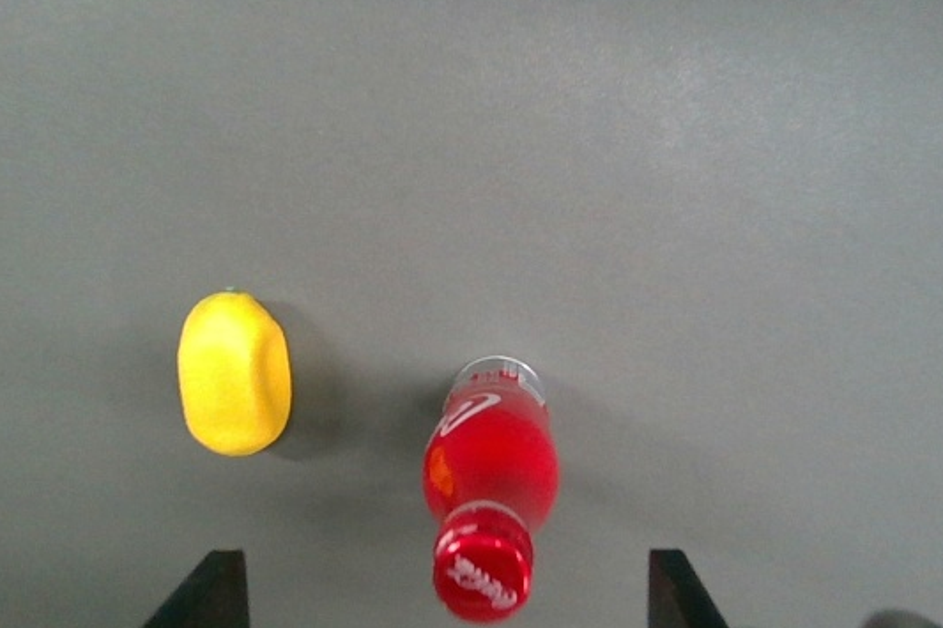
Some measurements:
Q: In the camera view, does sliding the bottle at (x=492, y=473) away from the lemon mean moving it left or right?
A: right
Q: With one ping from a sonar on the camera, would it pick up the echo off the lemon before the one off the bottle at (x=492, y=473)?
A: no
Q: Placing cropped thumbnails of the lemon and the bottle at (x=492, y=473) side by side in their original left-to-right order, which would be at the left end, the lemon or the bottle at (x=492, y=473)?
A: the lemon
